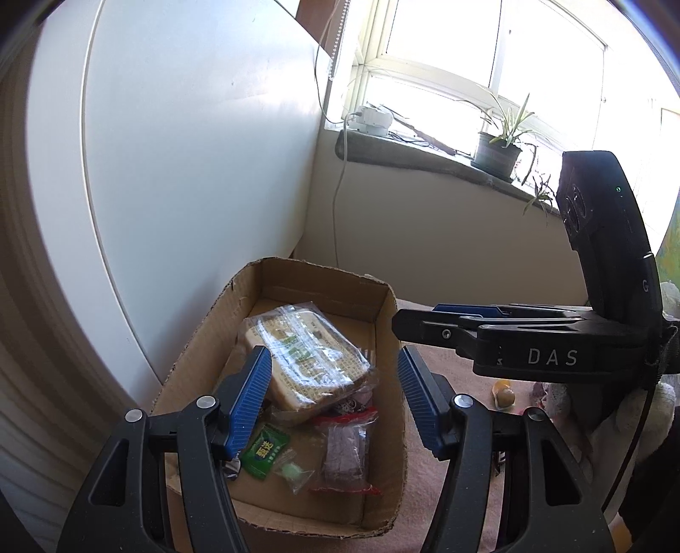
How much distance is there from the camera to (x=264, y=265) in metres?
0.304

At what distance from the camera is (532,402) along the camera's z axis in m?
0.247

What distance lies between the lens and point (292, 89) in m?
0.336

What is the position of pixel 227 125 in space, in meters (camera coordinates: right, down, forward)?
(-0.111, -0.160, 0.215)

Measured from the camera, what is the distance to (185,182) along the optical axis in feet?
0.606

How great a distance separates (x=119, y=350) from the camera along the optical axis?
0.439ft

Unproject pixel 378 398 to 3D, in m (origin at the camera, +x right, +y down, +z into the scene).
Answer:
(0.040, 0.108, 0.228)

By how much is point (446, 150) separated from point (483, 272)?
52.2 centimetres

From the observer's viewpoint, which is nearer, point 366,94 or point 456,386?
point 456,386

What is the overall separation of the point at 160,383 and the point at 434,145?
1114mm

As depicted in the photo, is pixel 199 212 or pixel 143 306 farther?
pixel 199 212

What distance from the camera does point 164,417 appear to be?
6.5cm

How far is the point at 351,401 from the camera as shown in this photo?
0.226m

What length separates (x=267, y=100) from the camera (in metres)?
0.276

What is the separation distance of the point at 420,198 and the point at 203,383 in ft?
2.120

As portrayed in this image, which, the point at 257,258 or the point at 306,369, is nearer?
the point at 306,369

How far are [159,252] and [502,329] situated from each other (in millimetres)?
228

